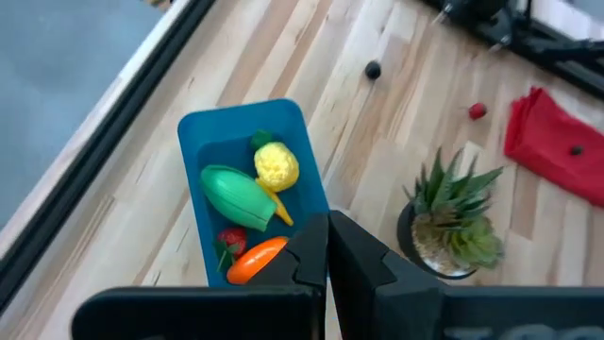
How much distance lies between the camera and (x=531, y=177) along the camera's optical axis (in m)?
0.458

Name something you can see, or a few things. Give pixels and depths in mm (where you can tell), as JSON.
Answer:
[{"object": "yellow lemon", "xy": [276, 167], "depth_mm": 323}, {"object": "orange carrot", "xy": [257, 260]}]

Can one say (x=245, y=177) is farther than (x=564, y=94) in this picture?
No

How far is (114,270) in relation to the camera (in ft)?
1.005

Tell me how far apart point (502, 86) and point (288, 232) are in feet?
1.395

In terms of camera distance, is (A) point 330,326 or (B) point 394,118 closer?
(A) point 330,326

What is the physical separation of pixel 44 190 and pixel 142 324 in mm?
362

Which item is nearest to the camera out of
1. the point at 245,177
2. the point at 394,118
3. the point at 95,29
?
the point at 245,177

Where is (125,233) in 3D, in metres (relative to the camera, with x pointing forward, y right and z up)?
(0.317, -0.186, -0.064)

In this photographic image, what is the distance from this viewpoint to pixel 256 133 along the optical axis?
13.90 inches

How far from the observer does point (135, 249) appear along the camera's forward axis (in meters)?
0.316

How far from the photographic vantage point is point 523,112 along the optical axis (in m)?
0.465

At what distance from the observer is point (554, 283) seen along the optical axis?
0.419 meters

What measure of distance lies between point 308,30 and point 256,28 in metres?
0.074

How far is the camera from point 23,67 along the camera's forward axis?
1.159 meters

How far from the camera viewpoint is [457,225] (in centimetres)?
31.8

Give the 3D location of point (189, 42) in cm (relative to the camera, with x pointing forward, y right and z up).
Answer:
(39.1, -14.8, 16.8)

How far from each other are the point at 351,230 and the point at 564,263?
0.510m
